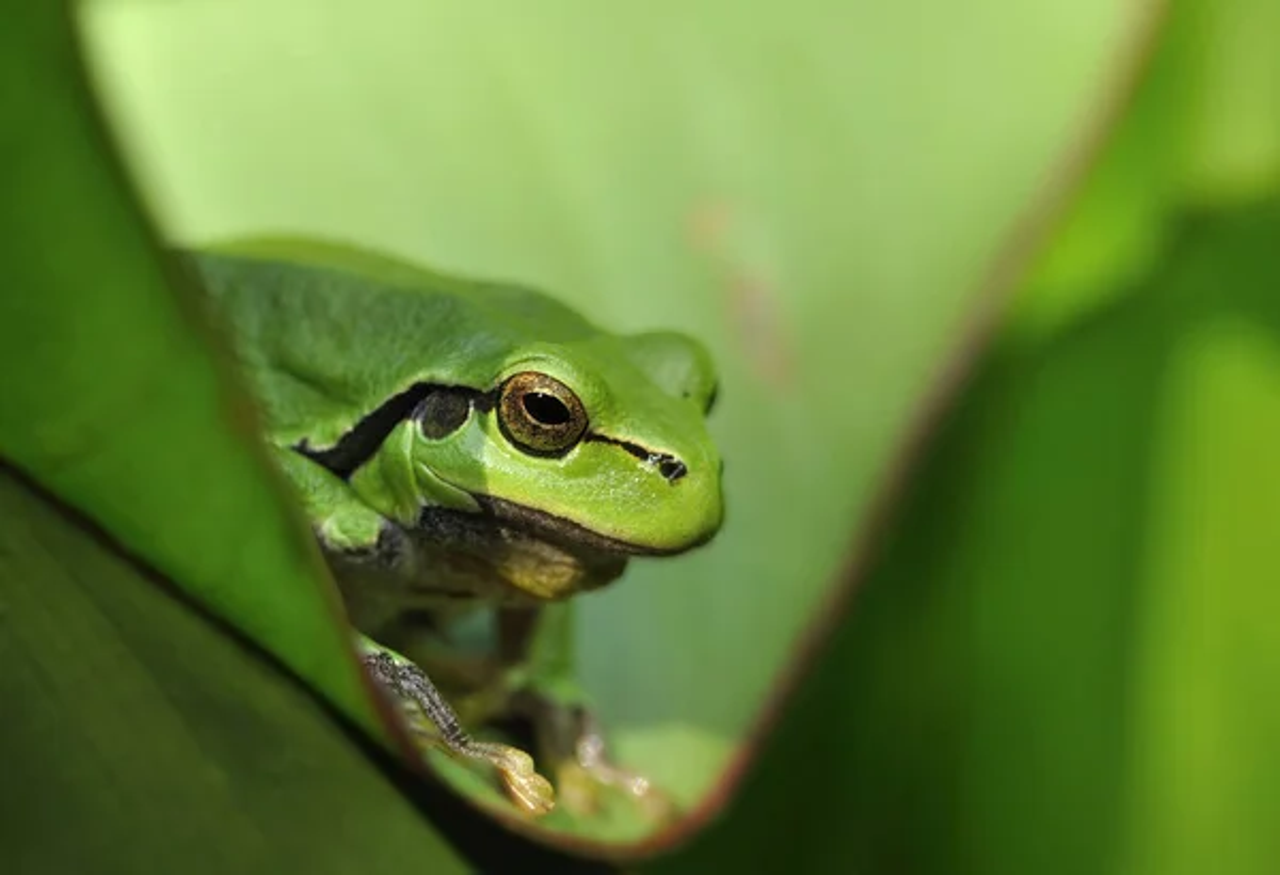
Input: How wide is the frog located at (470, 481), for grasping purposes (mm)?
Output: About 19 mm
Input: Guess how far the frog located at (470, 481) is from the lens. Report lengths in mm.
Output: About 89 mm
